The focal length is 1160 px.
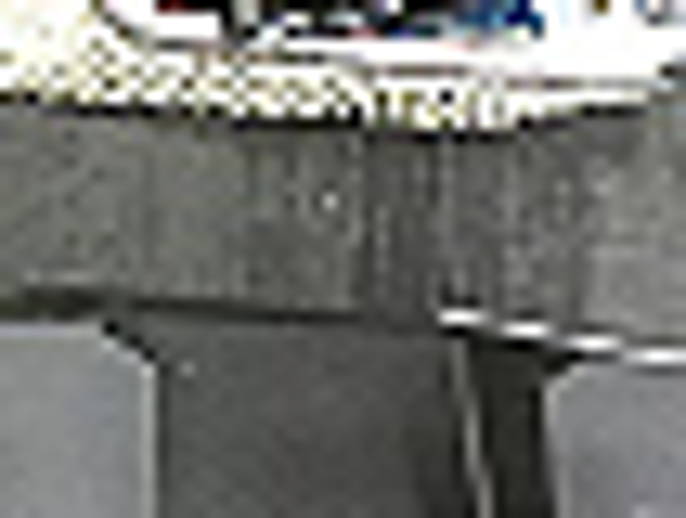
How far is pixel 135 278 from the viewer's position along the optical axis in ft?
2.417

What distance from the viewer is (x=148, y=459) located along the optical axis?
450 mm

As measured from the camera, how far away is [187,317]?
0.522 metres

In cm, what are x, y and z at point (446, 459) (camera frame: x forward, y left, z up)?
(57.1, -4.6, -9.5)

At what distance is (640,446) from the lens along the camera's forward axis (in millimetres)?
582

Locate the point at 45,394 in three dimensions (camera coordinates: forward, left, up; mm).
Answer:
(431, 113, -52)

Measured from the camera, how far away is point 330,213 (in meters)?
0.821

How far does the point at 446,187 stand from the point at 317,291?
134 mm

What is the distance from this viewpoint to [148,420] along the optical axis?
0.453m

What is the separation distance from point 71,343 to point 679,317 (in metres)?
0.659

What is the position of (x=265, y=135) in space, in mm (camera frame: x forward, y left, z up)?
(796, 55, 84)

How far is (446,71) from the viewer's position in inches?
26.31

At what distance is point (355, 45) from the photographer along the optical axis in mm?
627

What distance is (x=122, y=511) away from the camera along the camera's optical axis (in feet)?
1.448
